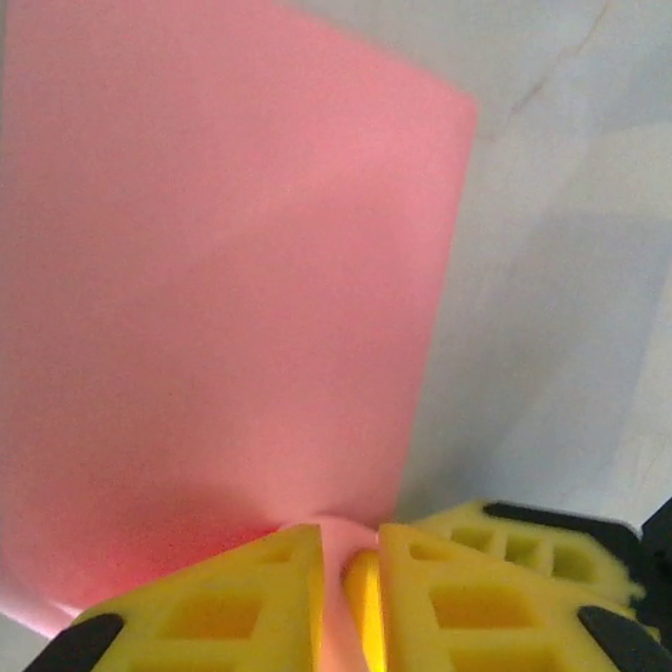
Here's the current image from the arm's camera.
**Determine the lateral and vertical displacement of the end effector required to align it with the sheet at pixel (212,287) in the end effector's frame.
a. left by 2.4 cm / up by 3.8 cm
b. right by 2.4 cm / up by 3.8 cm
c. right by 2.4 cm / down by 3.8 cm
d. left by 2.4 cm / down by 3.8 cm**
a. left by 2.4 cm / up by 3.8 cm

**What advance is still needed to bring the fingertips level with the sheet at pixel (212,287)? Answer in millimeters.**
25 mm

